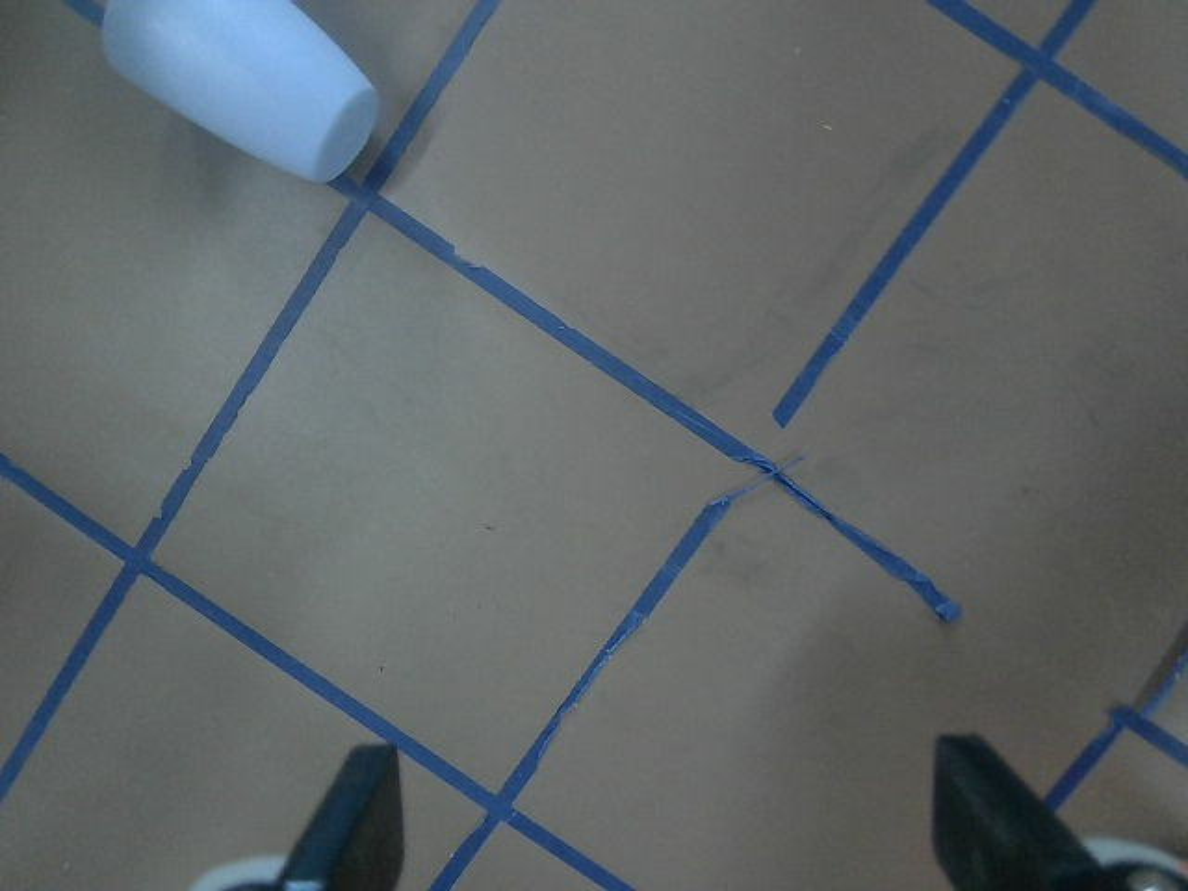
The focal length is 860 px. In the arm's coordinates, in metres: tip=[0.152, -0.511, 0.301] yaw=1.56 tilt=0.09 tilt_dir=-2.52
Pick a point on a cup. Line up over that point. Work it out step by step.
Cup: pixel (242, 84)
Spot straight below the gripper: (654, 537)
Gap right in the picture: about -0.180 m
Gap up in the picture: about 0.217 m
Picture right, in the arm's axes = (cos(yaw), sin(yaw)) = (cos(1.56), sin(1.56)) = (0.011, 1.000)
Picture up, in the arm's axes = (-sin(yaw), cos(yaw)) = (-1.000, 0.011)
Move = gap right * picture right + gap up * picture up = -0.180 * (0.011, 1.000) + 0.217 * (-1.000, 0.011) = (-0.219, -0.178) m
Goal = tip + move = (0.152, -0.511) + (-0.219, -0.178) = (-0.067, -0.689) m
Length of the move = sqrt((-0.219)^2 + (-0.178)^2) = 0.282 m
Lined up to begin with (within 0.02 m)? 0.282 >= 0.02, so no
